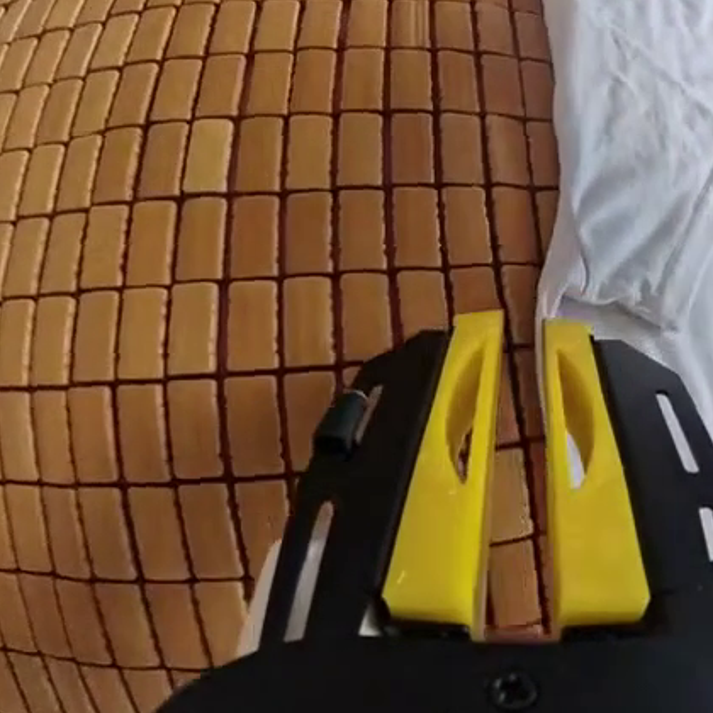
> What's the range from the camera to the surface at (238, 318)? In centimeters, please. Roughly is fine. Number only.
21
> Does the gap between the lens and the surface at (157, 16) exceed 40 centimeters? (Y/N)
N
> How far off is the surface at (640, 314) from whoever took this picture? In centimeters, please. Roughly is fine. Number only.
21
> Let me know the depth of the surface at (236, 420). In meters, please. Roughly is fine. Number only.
0.21
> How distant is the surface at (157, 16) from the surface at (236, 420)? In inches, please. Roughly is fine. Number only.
9
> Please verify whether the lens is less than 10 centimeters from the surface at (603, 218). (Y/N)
N
